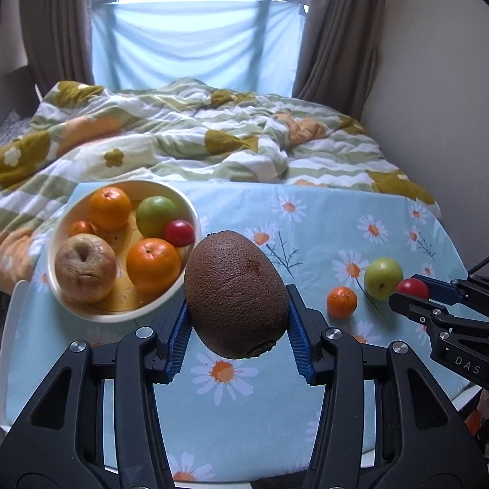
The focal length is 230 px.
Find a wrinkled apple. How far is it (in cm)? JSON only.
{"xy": [85, 260], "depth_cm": 18.6}
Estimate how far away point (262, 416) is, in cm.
16.6
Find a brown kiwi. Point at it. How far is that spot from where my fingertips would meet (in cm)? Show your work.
Where the fingertips would meet: pixel (239, 290), depth ~ 13.1 cm
Brown kiwi: pixel (236, 294), depth ~ 9.3 cm
Ahead = object depth - fingertip depth = 9.3 - 13.1 = -3.8 cm
Right of the fingertips ~ -0.1 cm
Down from the fingertips ~ -0.8 cm
Straight-line distance = sqrt(ahead**2 + right**2 + down**2) = sqrt((-3.8)**2 + (-0.1)**2 + (-0.8)**2) = 3.9 cm
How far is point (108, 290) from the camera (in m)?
0.198
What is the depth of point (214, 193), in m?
0.342
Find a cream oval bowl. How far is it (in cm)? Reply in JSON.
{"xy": [138, 190], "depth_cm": 29.6}
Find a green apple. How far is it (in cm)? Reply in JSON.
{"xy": [384, 275], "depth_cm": 22.8}
